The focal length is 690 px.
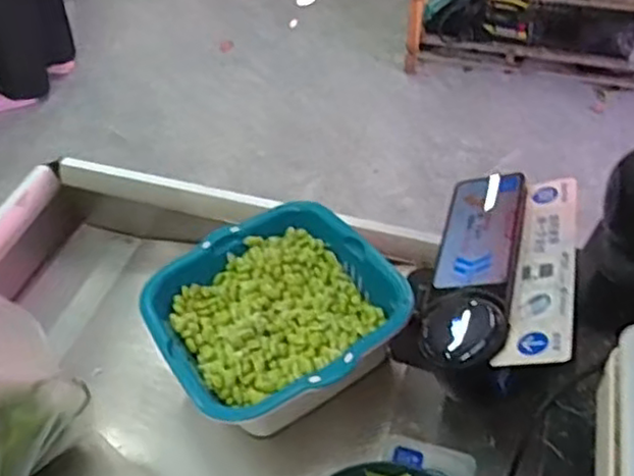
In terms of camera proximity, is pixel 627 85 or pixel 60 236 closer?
pixel 60 236

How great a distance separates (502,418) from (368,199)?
1.58 m

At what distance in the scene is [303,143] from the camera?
93.72 inches

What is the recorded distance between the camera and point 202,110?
2.51m

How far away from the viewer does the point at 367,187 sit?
2238mm

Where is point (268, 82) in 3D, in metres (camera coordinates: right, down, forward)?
(-0.187, -0.601, 2.661)

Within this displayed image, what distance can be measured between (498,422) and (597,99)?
2.26 meters

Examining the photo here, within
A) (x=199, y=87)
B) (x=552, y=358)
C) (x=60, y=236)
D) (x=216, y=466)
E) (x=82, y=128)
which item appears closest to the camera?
(x=552, y=358)

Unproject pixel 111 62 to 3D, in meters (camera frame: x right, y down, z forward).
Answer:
(-0.809, -0.690, 2.718)

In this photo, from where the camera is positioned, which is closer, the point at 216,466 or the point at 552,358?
the point at 552,358

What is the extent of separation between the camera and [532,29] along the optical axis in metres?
2.71

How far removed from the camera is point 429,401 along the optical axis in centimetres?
66.2

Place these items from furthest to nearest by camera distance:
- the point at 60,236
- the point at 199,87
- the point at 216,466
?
the point at 199,87 > the point at 60,236 > the point at 216,466

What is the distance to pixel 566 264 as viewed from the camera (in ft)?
2.02

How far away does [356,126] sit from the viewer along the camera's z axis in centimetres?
245.1

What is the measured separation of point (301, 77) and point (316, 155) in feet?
1.61

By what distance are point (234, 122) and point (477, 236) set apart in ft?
6.26

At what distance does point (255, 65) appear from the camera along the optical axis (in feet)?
9.00

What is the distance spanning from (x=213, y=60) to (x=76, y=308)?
209.1 cm

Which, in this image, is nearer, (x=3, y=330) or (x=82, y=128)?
(x=3, y=330)

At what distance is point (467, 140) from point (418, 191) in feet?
1.05

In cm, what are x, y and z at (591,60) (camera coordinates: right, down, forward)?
(106.9, -69.0, 268.4)

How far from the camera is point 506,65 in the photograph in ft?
8.66
